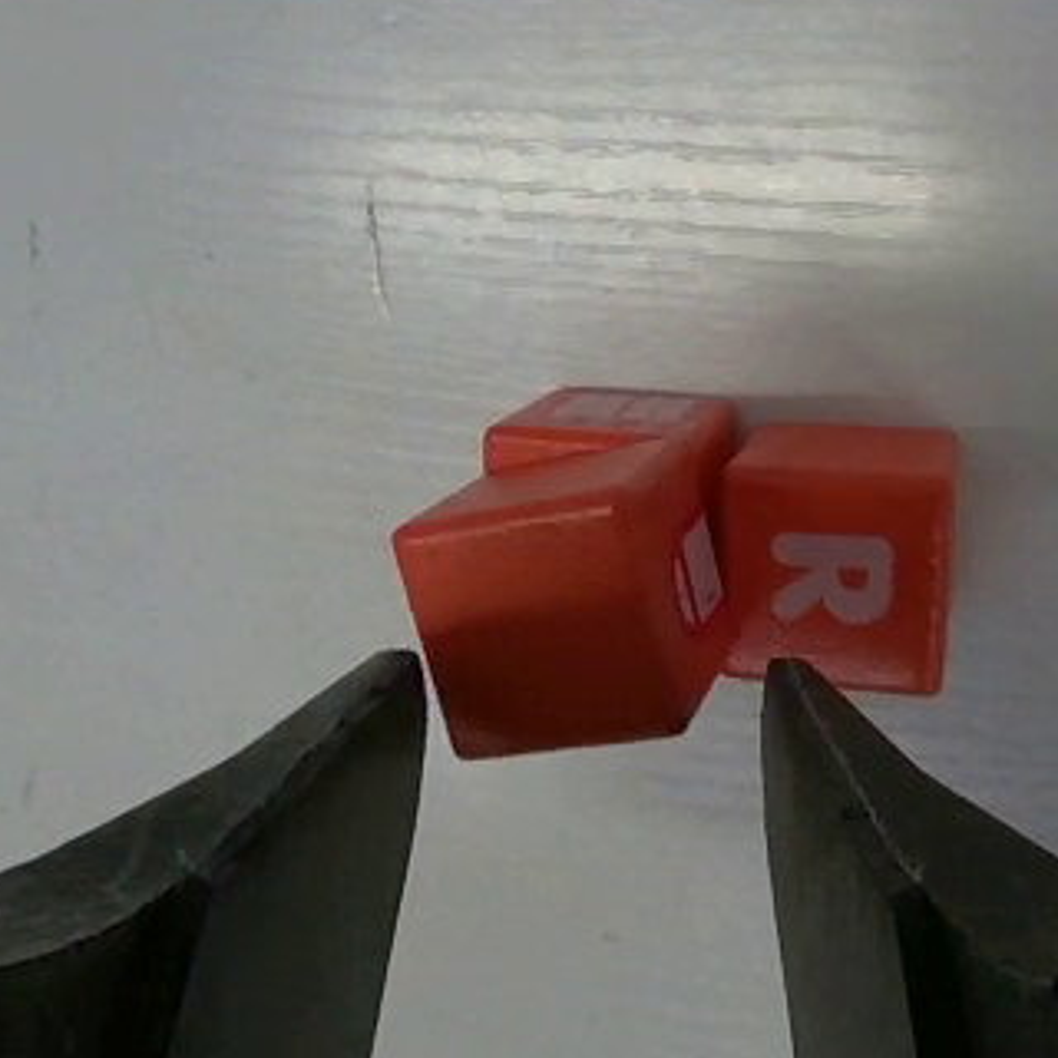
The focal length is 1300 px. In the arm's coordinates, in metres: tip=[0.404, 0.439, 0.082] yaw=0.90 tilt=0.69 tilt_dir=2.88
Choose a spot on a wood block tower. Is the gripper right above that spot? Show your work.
Wood block tower: pixel (831, 563)
Where the gripper would land: (586, 689)
Gap right in the picture ≈ 0.023 m
Gap up in the picture ≈ 0.010 m
Picture right, in the arm's axes = (cos(yaw), sin(yaw)) = (cos(0.90), sin(0.90)) = (0.622, 0.783)
Picture up, in the arm's axes = (-sin(yaw), cos(yaw)) = (-0.783, 0.622)
Move = gap right × picture right + gap up × picture up = 0.023 × (0.622, 0.783) + 0.010 × (-0.783, 0.622) = (0.006, 0.024) m
Goal = tip + move = (0.404, 0.439) + (0.006, 0.024) = (0.410, 0.463) m
Distance to move = √(0.006² + 0.024²) = 0.025 m
Lined up (within 0.02 m)? 0.025 ≥ 0.02, so no
